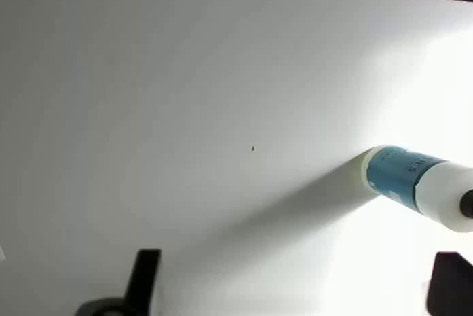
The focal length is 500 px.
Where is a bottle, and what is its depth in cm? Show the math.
Location: (444, 189)
Edge pixels: (425, 215), (441, 159)
Span in pixels = √((441 - 425)² + (215 - 159)²) = 58 px
Physical span ≈ 5.6 cm
Depth = focal length × physical span / span in pixels = 500 × 5.6 / 58 = 48.3 cm
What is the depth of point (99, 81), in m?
0.553
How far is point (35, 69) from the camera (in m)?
0.542
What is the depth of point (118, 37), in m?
0.542
